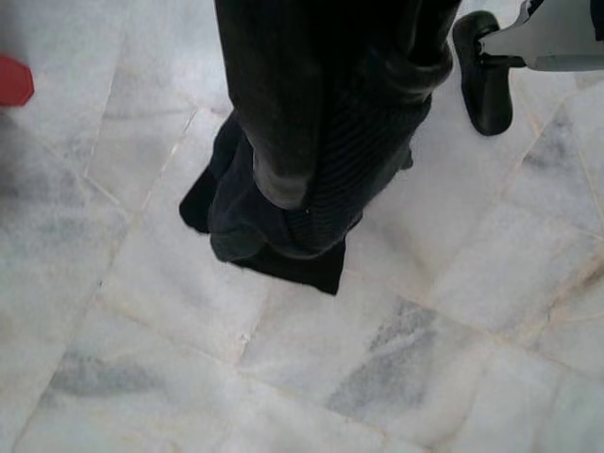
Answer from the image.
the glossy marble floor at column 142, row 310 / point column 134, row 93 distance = 0.353 m
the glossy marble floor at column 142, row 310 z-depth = 0.640 m
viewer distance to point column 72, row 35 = 0.565 m
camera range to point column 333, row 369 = 0.669 m
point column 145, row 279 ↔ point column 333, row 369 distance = 0.358 m
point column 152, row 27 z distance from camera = 0.567 m
